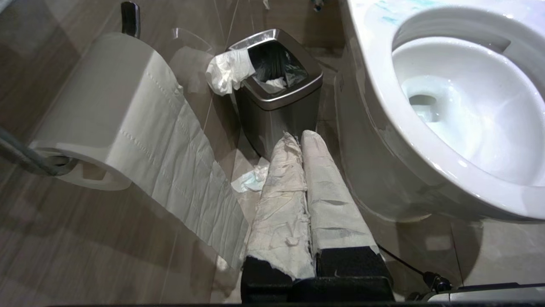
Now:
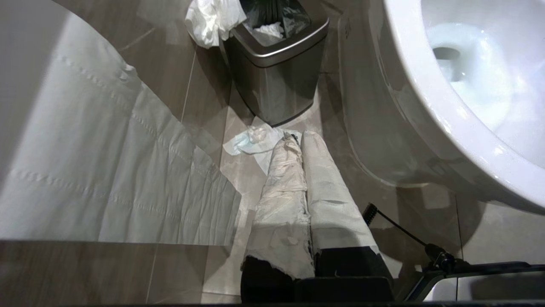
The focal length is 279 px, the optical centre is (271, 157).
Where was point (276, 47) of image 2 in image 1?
[279, 94]
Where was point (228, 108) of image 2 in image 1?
[236, 150]
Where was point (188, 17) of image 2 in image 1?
[208, 70]
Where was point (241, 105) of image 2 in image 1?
[248, 148]
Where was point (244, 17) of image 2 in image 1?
[253, 71]
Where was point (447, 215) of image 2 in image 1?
[445, 250]
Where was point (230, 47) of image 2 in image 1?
[240, 97]
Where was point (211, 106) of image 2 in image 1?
[222, 148]
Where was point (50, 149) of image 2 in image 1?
[137, 123]
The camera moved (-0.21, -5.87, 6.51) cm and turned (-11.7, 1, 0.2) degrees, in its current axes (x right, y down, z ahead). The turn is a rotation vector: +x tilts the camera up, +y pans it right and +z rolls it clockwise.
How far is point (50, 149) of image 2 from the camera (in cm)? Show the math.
In image 1: (137, 123)
Lens distortion: small
Corrected for the turn = (137, 123) rotated by (11.7, -1, -0.2) degrees = (124, 63)
Parallax in y = 63 - 149 = -86 px
Pixels from centre = 63 - 157 = -94 px
Depth = (focal length * move down - pixels from centre * move ahead) / parallax = (279 * (-5.87) - (-94) * 6.51) / (-86) = (-1637.73 - (-611.94)) / (-86) = -1025.79 / (-86) = 11.9 cm
